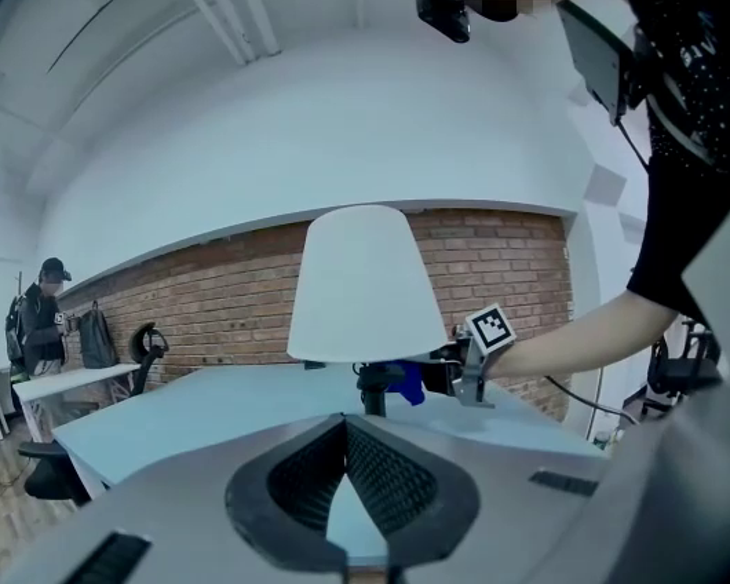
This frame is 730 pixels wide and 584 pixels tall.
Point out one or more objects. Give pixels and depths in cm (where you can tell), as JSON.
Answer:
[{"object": "cloth", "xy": [407, 380]}, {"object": "lamp", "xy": [365, 285], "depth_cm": 21.5}]

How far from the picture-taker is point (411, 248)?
0.249 meters

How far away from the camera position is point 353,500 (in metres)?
0.199

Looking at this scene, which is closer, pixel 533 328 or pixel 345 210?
pixel 345 210

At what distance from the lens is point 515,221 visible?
101.2cm

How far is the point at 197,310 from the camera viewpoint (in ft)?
3.053

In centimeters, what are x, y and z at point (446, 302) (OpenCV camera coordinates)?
(39.2, 4.6, 97.1)

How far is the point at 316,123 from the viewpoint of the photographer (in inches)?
34.24

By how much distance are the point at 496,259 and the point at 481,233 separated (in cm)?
15.3

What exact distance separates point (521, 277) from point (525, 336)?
31.6 centimetres

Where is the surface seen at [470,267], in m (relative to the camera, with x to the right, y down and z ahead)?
(0.520, -0.124, 0.986)

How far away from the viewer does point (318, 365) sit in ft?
2.708

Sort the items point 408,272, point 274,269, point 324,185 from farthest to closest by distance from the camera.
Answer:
point 274,269 > point 324,185 > point 408,272

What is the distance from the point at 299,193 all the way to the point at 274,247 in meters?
0.290

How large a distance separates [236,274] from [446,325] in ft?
3.546

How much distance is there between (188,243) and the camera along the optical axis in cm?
86.9

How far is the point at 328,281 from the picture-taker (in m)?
0.221
